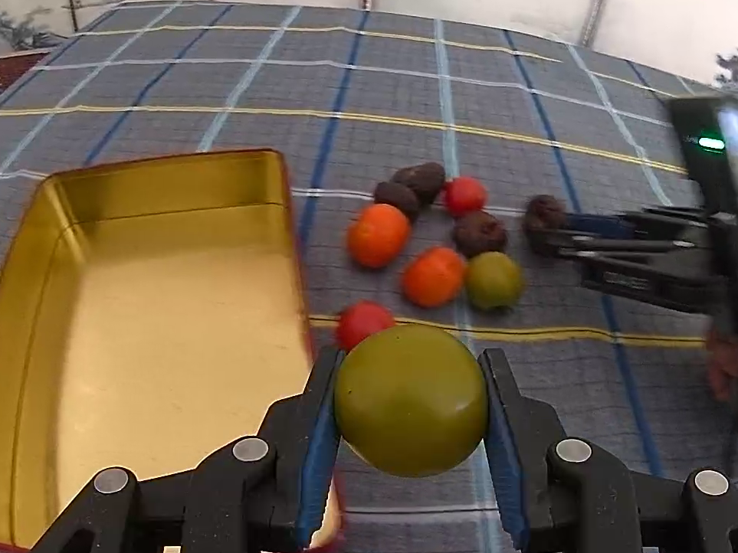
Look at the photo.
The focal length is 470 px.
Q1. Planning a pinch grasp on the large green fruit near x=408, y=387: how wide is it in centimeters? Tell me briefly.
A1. roughly 3.3 centimeters

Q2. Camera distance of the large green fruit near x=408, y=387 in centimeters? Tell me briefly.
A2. 9.4 centimeters.

